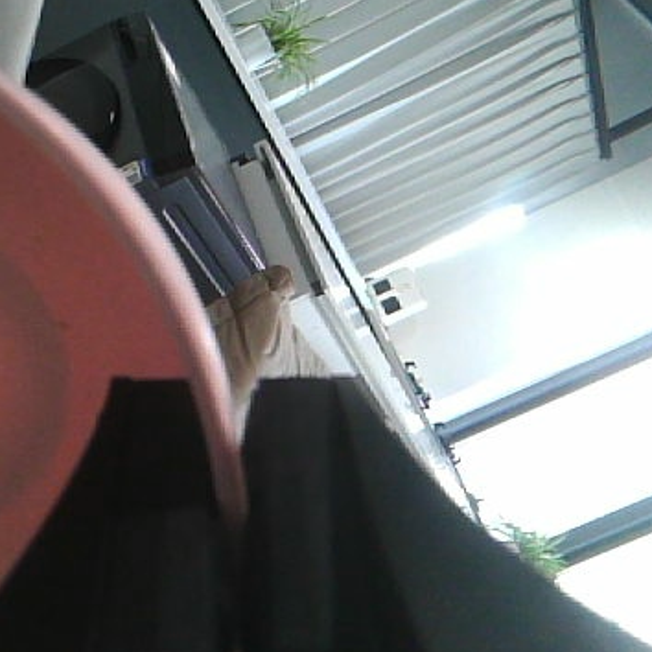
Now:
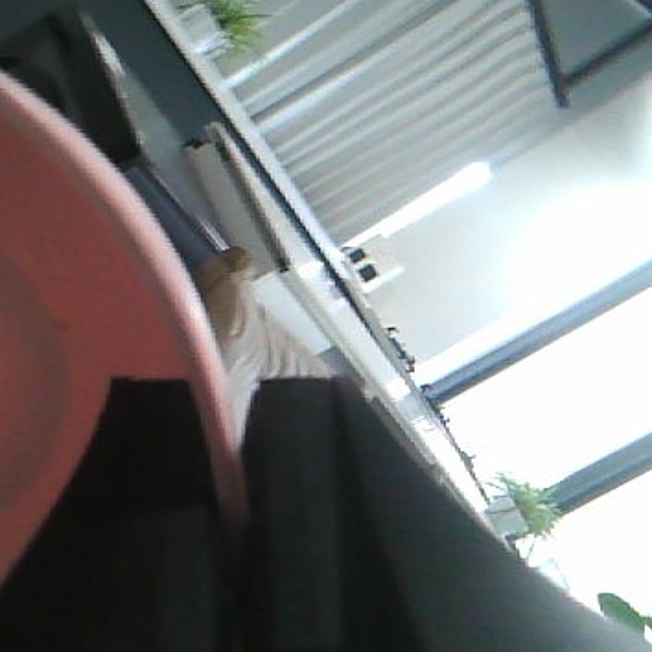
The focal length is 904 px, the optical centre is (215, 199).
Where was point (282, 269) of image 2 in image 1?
[317, 292]
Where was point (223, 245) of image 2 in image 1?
[262, 263]
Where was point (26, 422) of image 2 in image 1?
moved
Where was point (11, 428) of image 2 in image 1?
moved
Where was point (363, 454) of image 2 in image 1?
on the gripper
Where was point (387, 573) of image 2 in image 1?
on the gripper
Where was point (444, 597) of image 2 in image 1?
on the gripper
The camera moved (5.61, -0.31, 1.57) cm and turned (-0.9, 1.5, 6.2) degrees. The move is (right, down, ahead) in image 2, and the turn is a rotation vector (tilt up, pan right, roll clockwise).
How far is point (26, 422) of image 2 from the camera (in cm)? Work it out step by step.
Same point in image 1: it moved, so can't triangulate
Estimated depth ≈ 16.8 cm
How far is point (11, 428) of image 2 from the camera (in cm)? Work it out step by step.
Same point in image 1: it moved, so can't triangulate
Estimated depth ≈ 16.8 cm
